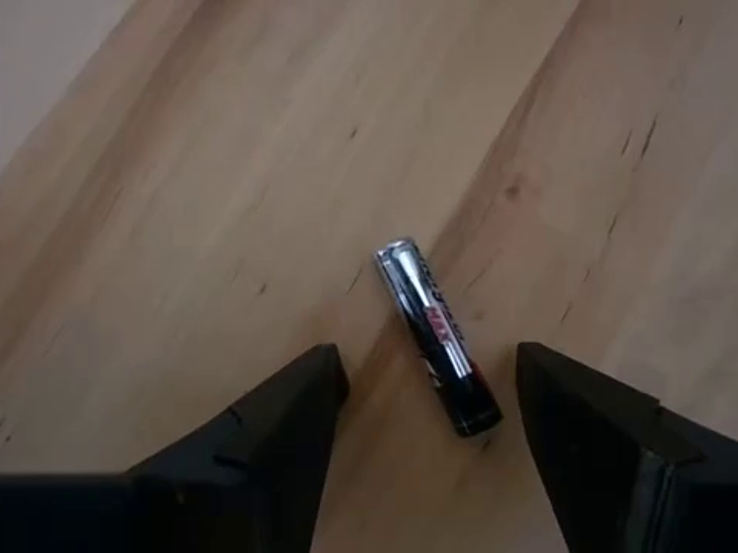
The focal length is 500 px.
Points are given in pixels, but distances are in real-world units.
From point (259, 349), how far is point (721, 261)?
0.345ft

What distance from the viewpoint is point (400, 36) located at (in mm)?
117

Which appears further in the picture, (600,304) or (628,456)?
(600,304)

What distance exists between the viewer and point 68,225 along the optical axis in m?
0.109

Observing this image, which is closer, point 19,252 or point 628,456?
point 628,456

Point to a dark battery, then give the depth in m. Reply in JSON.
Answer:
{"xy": [438, 334], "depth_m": 0.104}

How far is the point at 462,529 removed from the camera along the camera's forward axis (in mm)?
102

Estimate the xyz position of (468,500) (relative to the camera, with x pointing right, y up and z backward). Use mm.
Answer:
(21, -47, -103)

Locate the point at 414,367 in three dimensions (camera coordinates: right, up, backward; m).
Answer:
(0.010, -0.020, -0.106)

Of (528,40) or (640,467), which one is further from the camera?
(528,40)

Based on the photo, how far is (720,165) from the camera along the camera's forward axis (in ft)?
0.374

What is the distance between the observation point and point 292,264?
10.9 centimetres

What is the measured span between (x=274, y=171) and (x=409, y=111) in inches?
1.33

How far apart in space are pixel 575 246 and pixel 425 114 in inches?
1.78

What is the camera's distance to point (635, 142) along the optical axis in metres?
0.114

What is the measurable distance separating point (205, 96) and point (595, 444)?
10.5 cm

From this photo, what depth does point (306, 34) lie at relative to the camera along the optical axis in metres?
0.116

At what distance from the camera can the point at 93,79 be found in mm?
114
